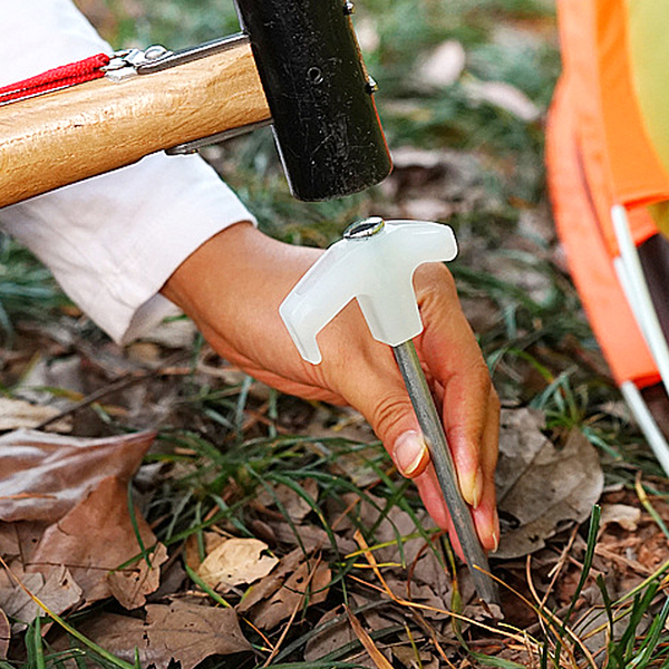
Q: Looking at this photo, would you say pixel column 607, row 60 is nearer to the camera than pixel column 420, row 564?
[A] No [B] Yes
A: A
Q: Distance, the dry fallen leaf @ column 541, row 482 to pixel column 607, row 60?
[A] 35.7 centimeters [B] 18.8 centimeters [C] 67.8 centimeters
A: B
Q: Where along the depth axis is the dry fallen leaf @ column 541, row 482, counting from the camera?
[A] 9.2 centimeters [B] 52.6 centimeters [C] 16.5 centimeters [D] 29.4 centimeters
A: B
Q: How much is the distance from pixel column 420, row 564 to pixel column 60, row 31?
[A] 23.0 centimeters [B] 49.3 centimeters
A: A
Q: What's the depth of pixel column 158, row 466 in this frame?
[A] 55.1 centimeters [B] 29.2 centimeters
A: A
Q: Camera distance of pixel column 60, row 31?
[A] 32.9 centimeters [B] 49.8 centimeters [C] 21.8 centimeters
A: B
